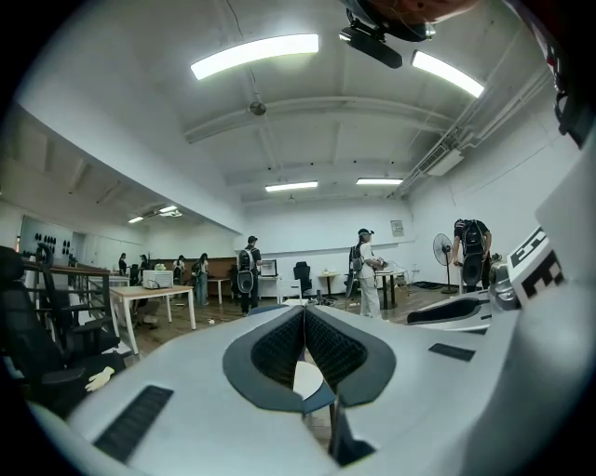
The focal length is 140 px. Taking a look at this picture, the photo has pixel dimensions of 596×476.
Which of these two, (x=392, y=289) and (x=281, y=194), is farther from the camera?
(x=281, y=194)

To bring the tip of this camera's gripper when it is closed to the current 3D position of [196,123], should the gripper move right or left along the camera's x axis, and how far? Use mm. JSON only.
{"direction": "left", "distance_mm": 1707}

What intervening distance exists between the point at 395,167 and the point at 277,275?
4.24 meters

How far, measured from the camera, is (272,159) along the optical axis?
2.69 metres

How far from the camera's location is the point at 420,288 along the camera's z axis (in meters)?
2.98

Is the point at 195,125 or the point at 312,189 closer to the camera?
the point at 195,125

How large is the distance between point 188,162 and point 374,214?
189.52 inches

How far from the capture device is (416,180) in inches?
133.33

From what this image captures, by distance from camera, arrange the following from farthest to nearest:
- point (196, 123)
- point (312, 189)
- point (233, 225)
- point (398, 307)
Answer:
point (312, 189), point (233, 225), point (398, 307), point (196, 123)

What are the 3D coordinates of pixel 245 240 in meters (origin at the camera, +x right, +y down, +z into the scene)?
(-1.628, 0.104, 4.042)

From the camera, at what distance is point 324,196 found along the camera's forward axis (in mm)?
3927

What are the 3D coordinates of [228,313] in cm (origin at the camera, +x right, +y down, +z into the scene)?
(-151.8, 165.0, 259.1)

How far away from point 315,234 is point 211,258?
3412 mm

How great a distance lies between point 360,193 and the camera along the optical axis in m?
3.81

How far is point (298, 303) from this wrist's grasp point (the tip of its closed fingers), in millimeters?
2195

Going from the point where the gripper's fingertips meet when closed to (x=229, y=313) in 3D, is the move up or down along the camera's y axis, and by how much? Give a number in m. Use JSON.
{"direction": "down", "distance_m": 1.592}

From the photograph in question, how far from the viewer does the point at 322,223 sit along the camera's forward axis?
4.12 meters

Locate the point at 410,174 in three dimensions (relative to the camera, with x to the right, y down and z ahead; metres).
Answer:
(2.690, -1.530, 2.730)

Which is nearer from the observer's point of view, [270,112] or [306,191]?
[270,112]

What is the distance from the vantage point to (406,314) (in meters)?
1.82

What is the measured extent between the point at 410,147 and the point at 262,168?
134.29 inches

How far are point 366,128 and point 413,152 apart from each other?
144.9cm

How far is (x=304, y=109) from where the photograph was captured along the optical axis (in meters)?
1.71

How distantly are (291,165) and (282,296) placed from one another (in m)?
2.75

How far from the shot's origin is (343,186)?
3833 mm

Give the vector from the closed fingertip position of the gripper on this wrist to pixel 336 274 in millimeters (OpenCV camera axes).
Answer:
(978, 963, 3501)

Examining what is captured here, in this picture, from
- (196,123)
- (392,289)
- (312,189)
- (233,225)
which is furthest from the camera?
(312,189)
